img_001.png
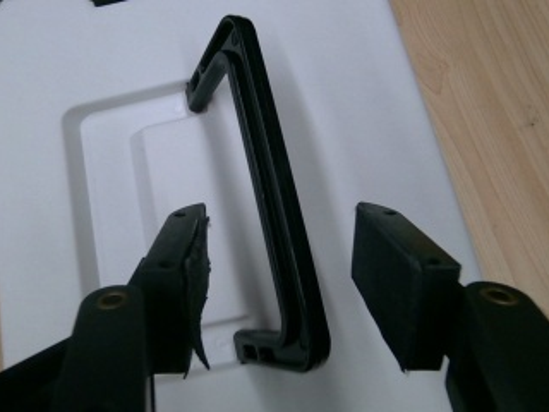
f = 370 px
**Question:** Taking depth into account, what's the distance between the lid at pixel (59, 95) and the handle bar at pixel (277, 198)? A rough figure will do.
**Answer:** 133 millimeters

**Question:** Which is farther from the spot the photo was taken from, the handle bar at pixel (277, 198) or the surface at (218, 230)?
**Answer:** the surface at (218, 230)

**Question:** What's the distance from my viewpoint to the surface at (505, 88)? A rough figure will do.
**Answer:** 301 millimeters

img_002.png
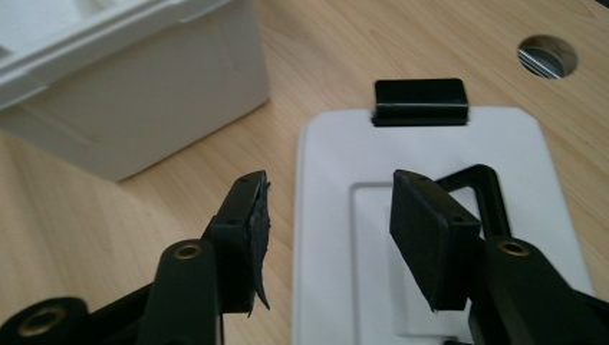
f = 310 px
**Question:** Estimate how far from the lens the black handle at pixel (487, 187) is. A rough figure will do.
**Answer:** 204 millimeters

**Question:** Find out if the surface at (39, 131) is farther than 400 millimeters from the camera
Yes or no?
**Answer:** no

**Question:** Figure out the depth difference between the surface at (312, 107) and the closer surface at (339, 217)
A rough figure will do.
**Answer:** 63 millimeters

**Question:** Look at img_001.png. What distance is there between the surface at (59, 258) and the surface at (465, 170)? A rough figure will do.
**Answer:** 276 millimeters

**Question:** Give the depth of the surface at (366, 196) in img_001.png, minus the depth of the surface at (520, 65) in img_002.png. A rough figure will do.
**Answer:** -115 millimeters

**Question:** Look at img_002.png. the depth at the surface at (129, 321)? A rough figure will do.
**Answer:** 64 millimeters

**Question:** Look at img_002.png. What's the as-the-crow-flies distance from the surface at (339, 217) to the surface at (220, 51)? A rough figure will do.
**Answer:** 132 millimeters

